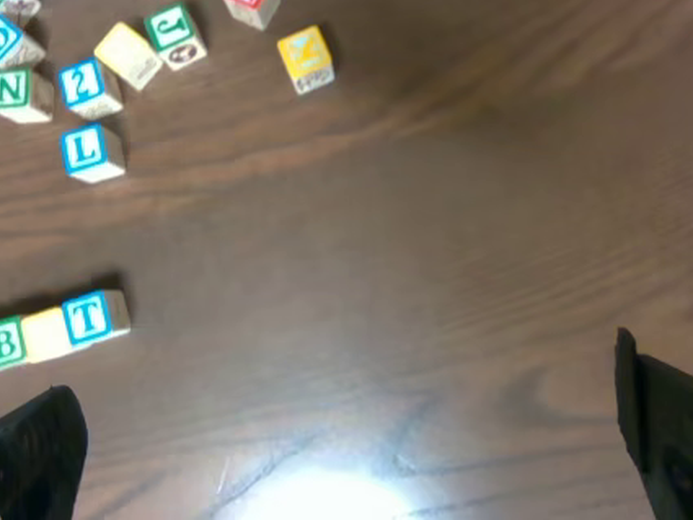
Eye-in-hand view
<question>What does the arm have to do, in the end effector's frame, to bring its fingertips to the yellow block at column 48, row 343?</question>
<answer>Using the gripper's own axes, the move from the fingertips to the yellow block at column 48, row 343 is 0.192 m to the left, 0.146 m down and 0.212 m forward.</answer>
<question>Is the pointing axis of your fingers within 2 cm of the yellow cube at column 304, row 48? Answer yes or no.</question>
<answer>No.</answer>
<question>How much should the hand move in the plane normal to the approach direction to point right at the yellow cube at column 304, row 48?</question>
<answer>The in-plane displacement from the gripper axis to the yellow cube at column 304, row 48 amounts to 0.023 m to the left and 0.031 m up.</answer>
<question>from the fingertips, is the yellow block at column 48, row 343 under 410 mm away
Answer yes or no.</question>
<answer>Yes.</answer>
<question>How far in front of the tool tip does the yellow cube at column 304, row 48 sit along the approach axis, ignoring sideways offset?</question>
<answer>The gripper's remaining advance to be level with the yellow cube at column 304, row 48 is 0.308 m.</answer>
